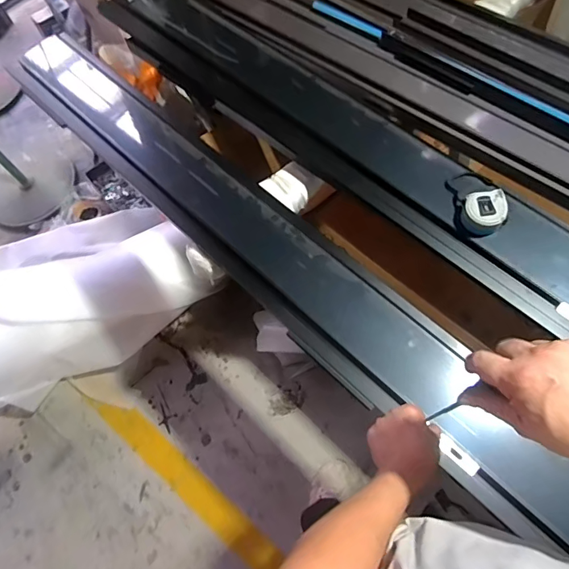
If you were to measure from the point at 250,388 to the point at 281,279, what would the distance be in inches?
35.33

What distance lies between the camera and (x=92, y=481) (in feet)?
5.099

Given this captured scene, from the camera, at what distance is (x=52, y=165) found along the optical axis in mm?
2101

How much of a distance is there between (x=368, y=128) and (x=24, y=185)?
1824mm

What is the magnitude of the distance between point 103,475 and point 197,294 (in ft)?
2.280

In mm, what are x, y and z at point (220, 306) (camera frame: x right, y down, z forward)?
(-244, 84, 1732)

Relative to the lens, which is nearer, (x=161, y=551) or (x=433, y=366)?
(x=433, y=366)

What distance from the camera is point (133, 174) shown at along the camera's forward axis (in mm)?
920

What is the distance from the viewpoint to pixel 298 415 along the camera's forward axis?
5.032 ft

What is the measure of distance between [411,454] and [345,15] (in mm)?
946

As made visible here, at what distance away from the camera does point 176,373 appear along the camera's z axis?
5.517 ft

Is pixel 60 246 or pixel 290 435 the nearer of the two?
pixel 290 435

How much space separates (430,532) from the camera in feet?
1.598

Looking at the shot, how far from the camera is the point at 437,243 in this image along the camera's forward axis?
75.1 centimetres

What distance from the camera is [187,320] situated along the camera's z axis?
1754mm

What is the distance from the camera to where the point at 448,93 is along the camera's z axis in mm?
927

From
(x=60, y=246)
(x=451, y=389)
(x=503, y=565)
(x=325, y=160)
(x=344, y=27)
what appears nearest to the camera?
(x=503, y=565)

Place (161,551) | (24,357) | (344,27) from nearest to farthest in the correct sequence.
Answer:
(344,27)
(161,551)
(24,357)

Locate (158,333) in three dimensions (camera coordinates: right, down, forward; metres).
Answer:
(-0.477, 0.187, 1.725)

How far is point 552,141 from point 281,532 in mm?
1312

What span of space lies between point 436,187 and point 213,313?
111.6 cm

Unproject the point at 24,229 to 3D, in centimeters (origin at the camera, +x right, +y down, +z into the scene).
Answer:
(-116.3, -24.6, 204.6)

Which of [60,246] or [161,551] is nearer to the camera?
[161,551]
